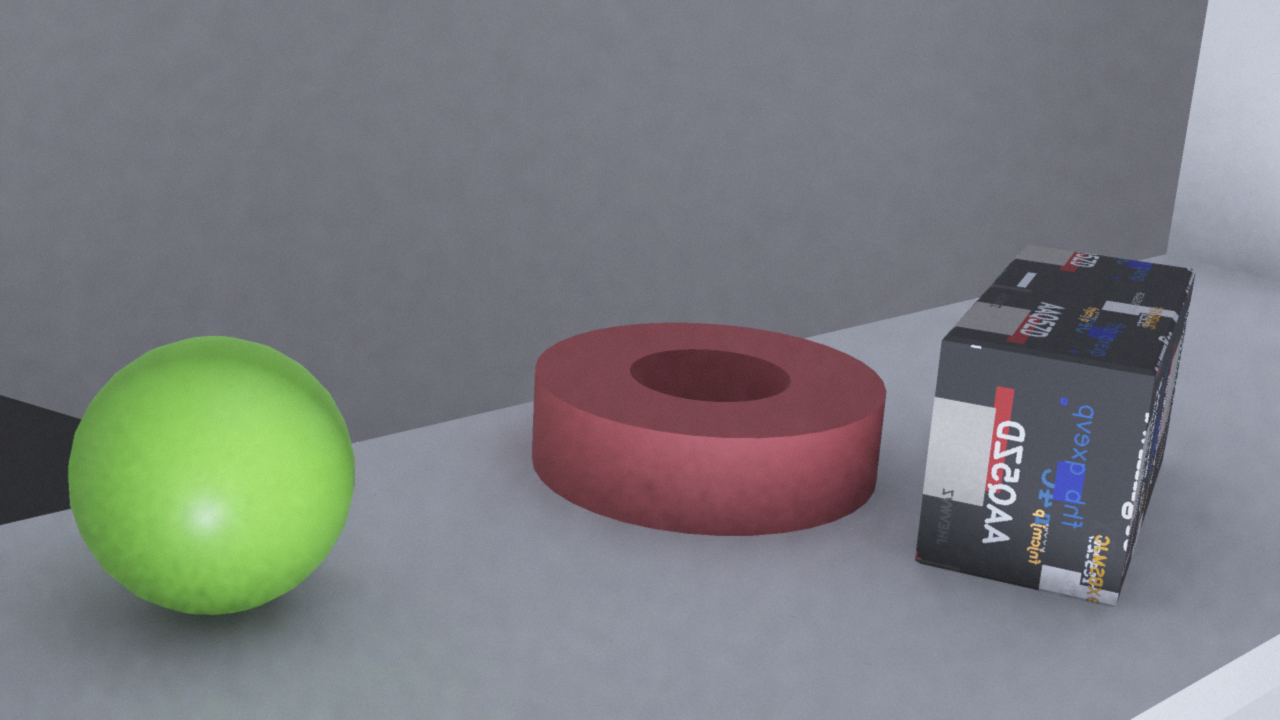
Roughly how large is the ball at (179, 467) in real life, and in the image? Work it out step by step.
True size ≈ 4.1 cm
Edge pixels: (73, 441), (348, 510)
Apparent size = √((348 - 73)² + (510 - 441)²) = 284 px
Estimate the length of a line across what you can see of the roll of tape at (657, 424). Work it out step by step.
True size ≈ 6.6 cm
Edge pixels: (533, 415), (880, 442)
Apparent size = √((880 - 533)² + (442 - 415)²) = 348 px
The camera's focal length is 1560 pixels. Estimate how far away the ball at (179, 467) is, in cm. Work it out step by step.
Distance = focal length · true size / apparent size = 1560 · 4.1 / 284 = 22.5 cm
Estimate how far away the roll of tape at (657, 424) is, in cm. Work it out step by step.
Distance = focal length · true size / apparent size = 1560 · 6.6 / 348 = 29.6 cm
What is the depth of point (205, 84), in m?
3.484
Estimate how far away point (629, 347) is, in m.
0.322
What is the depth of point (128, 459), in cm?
22.2
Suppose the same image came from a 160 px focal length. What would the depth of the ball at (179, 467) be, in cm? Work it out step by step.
Distance = focal length · true size / apparent size = 160 · 4.1 / 284 = 2.3 cm
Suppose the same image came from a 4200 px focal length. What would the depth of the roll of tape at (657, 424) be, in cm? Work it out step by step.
Distance = focal length · true size / apparent size = 4200 · 6.6 / 348 = 79.7 cm
